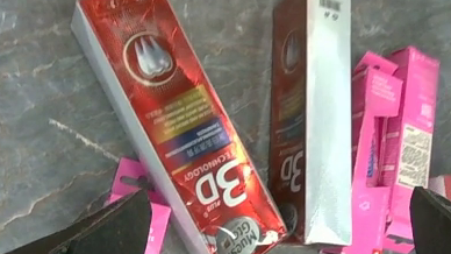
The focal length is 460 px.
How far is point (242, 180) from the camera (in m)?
0.307
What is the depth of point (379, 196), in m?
0.364
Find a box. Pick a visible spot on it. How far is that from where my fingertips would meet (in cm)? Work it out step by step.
Where the fingertips would meet: pixel (279, 202), depth ≈ 14.9 cm
Box: pixel (144, 62), depth ≈ 28.8 cm
Ahead = object depth − fingertip depth = 28.8 − 14.9 = 13.9 cm
Right of the fingertips ≈ -8.7 cm
Down from the fingertips ≈ -7.1 cm
Distance = √(ahead² + right² + down²) = √(13.9² + (-8.7)² + (-7.1)²) = 17.9 cm
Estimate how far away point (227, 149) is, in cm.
30.5
